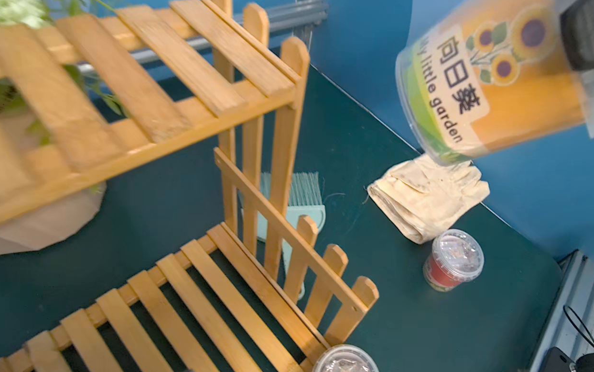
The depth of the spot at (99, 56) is 18 centimeters.
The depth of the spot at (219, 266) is 41 centimeters.
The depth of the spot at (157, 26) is 20 centimeters.
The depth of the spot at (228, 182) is 36 centimeters.
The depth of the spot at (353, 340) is 37 centimeters.
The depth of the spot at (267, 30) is 21 centimeters.
